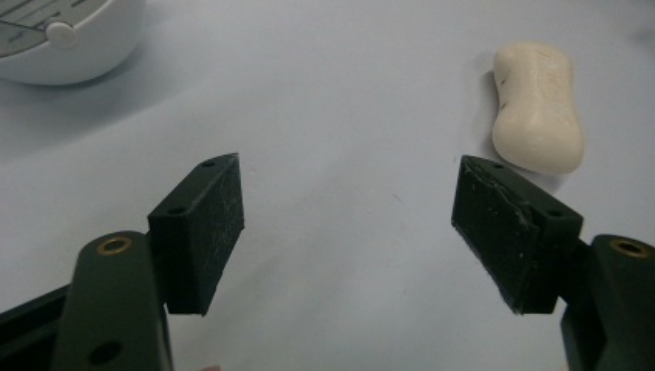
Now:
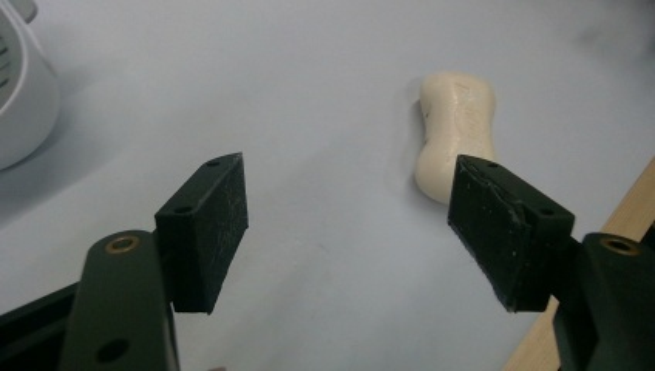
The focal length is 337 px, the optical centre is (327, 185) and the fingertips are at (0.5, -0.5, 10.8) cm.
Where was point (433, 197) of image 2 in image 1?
[509, 159]
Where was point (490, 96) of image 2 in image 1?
[569, 64]
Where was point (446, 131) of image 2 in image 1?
[528, 94]
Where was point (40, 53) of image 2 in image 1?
out of view
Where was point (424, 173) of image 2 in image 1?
[501, 136]
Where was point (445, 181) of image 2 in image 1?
[528, 141]
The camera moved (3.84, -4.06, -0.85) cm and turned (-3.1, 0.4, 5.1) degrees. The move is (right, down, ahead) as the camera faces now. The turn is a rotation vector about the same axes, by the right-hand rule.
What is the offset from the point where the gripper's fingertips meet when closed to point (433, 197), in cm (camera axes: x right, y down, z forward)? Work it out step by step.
Same point in image 1: (509, 159)
Lens distortion: small
Corrected for the turn = (509, 159) rotated by (3.1, -0.4, -5.1) degrees = (503, 125)
Disparity in y = 125 − 197 = -72 px
Pixels from centre = 125 − 185 = -60 px
Depth = (focal length × move down − pixels from centre × move ahead) ÷ disparity = (337 × (-4.06) − (-60) × (-0.85)) ÷ (-72) = (-1368.22 − 51) ÷ (-72) = -1419.22 ÷ (-72) = 19.7 cm
Right of the camera = (x − centre x) × depth ÷ focal length = (433 − 327) × 19.7 ÷ 337 = 6.2 cm
Down from the camera = (y − centre y) × depth ÷ focal length = (197 − 185) × 19.7 ÷ 337 = 0.7 cm
Offset = (right, down, depth) − fingertips = (6.2, 0.7, 19.7) − (0.5, -0.5, 10.8) = (5.7, 1.2, 8.9) cm
Between the fingers? no
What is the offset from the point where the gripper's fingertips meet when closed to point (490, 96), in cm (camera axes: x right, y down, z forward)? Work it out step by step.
Same point in image 1: (569, 64)
Lens distortion: small
Corrected for the turn = (569, 64) rotated by (3.1, -0.4, -5.1) degrees = (558, 22)
Disparity in y = 22 − 96 = -74 px
Pixels from centre = 22 − 185 = -163 px
Depth = (focal length × move down − pixels from centre × move ahead) ÷ disparity = (337 × (-4.06) − (-163) × (-0.85)) ÷ (-74) = (-1368.22 − 138.55) ÷ (-74) = -1506.77 ÷ (-74) = 20.4 cm
Right of the camera = (x − centre x) × depth ÷ focal length = (490 − 327) × 20.4 ÷ 337 = 9.9 cm
Down from the camera = (y − centre y) × depth ÷ focal length = (96 − 185) × 20.4 ÷ 337 = -5.4 cm
Offset = (right, down, depth) − fingertips = (9.9, -5.4, 20.4) − (0.5, -0.5, 10.8) = (9.4, -4.9, 9.6) cm
Between the fingers? no
